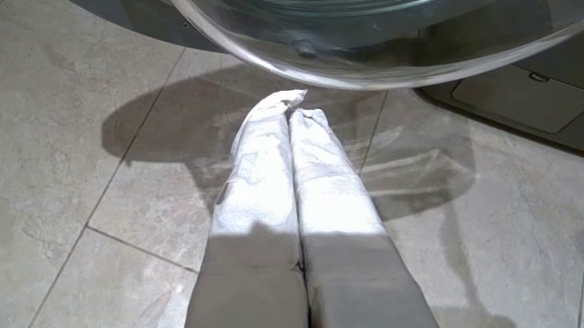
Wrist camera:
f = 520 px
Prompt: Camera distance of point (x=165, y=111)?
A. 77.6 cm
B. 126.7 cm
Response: A

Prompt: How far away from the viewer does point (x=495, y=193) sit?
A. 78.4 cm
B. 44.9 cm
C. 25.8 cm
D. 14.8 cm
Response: A

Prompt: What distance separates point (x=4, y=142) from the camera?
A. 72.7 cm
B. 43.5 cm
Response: A

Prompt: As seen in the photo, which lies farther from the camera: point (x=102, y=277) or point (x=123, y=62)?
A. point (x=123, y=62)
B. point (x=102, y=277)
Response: A

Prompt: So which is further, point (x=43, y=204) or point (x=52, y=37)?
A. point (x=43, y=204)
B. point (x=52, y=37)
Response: B

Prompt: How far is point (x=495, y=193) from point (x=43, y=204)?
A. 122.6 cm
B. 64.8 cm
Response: B

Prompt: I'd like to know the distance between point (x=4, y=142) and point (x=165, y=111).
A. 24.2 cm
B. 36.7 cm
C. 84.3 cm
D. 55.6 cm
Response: A

